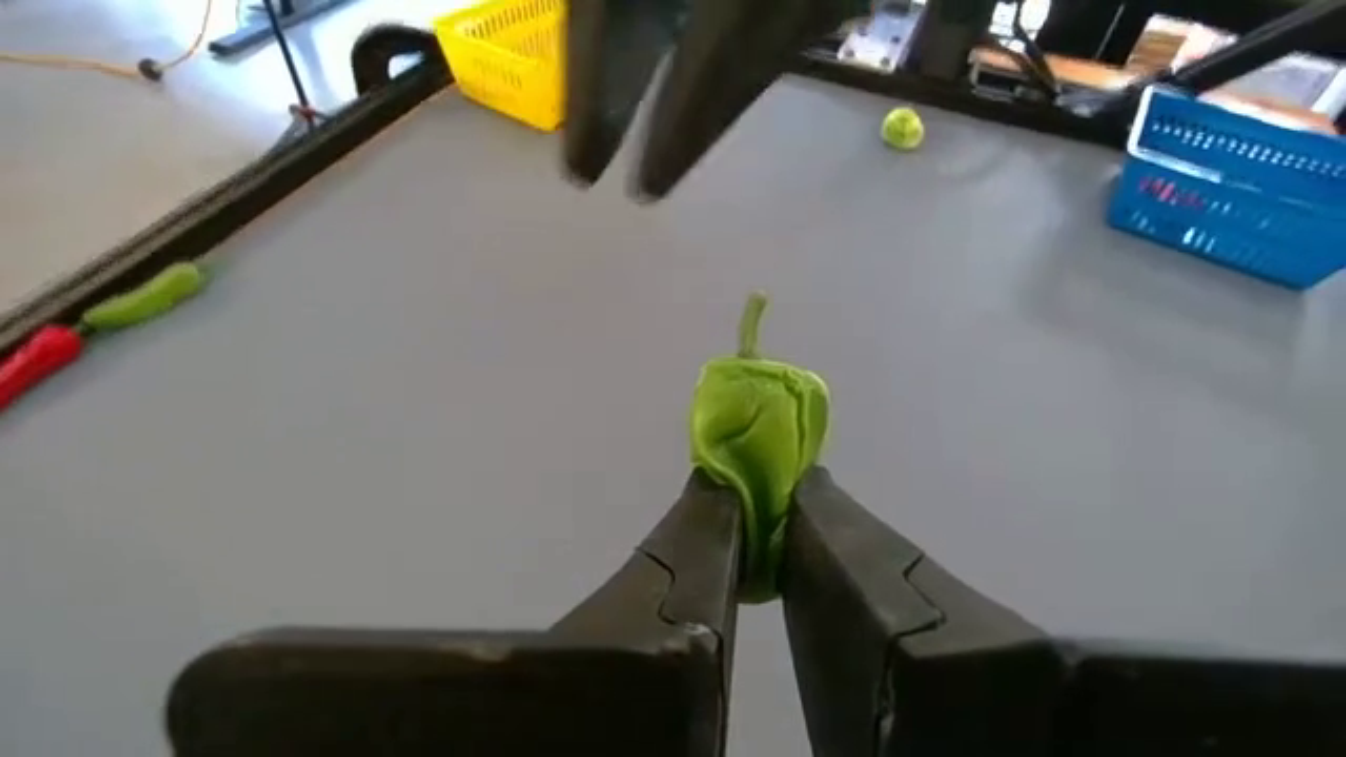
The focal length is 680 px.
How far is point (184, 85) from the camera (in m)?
2.132
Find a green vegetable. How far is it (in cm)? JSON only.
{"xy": [760, 427], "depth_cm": 10.1}
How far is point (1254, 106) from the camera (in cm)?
50.5
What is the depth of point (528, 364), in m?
0.341
